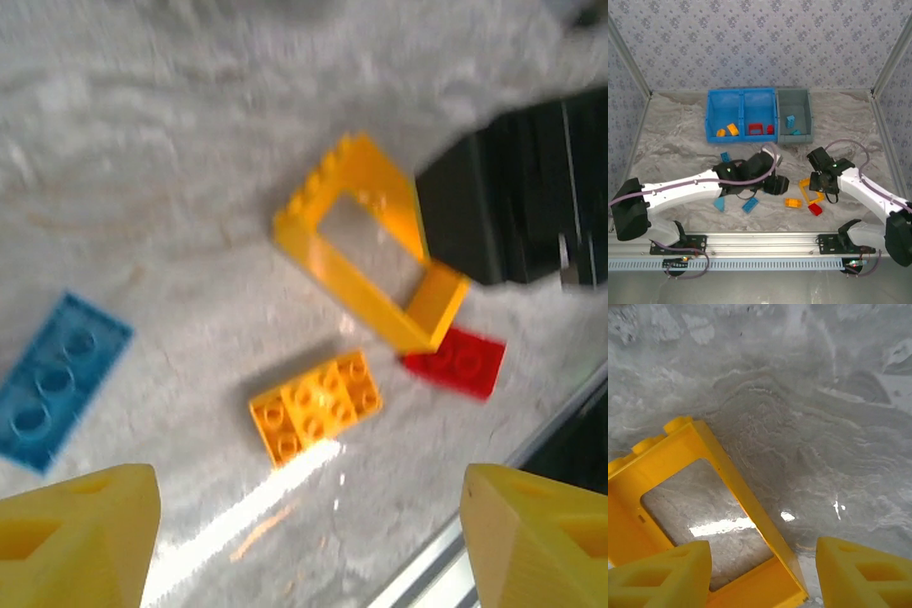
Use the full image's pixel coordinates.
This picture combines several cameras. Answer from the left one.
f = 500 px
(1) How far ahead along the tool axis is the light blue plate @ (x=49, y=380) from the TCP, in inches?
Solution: 3.4 in
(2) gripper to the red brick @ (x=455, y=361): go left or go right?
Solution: right
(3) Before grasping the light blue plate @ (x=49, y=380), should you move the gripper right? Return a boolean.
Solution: false
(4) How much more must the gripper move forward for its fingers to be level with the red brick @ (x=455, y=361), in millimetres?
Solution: 162 mm
